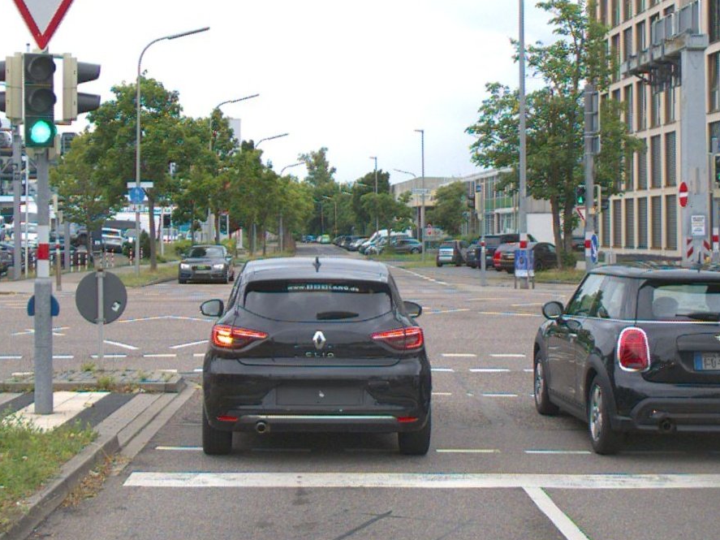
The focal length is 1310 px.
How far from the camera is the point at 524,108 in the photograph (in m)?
54.7

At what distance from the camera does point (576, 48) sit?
56165 millimetres

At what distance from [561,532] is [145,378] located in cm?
781

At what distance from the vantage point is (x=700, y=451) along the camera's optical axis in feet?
33.4

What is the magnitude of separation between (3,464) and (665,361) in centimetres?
459

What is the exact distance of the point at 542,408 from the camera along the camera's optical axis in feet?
42.1

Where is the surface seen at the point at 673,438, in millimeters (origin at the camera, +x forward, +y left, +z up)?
(10953, -2597, -1324)

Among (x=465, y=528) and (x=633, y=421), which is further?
(x=633, y=421)

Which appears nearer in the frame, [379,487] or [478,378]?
[379,487]

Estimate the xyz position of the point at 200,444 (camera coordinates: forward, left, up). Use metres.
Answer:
(10.07, 1.22, -1.28)

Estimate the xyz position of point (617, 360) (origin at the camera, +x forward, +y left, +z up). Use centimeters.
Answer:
(963, -188, -63)

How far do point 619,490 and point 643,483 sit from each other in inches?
16.1

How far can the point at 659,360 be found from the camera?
31.4 feet

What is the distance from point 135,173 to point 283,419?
155 feet

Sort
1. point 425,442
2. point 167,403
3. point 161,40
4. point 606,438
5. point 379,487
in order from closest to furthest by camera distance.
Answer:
point 379,487 → point 425,442 → point 606,438 → point 167,403 → point 161,40

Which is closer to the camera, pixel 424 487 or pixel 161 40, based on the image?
pixel 424 487

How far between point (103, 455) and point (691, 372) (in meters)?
4.19

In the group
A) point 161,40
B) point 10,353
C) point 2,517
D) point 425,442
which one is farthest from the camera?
point 161,40

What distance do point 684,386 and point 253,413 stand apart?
10.2 feet

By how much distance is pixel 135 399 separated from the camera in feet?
43.2

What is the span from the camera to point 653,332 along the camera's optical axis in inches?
382

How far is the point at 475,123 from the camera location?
2245 inches

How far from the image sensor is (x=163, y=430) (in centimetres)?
1102
